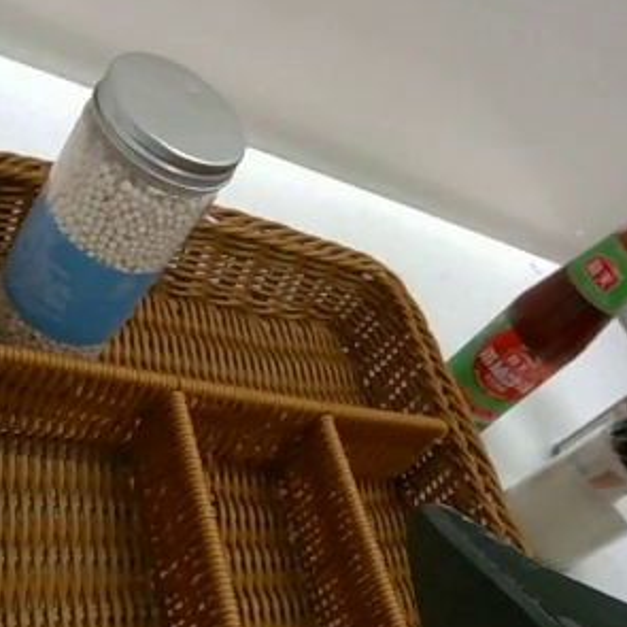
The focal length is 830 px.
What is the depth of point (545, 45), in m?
0.648
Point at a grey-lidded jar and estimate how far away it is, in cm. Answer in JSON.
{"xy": [154, 149], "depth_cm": 28.6}
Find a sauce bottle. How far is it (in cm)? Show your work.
Pixel: (549, 324)
Opposite edges: (550, 275), (597, 333)
Apparent size = sqrt((597 - 550)^2 + (333 - 275)^2) = 75 px
True size: about 4.4 cm
Depth = focal length * true size / apparent size = 830 * 4.4 / 75 = 48.7 cm
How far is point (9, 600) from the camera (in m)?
0.321
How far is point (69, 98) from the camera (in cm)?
55.7
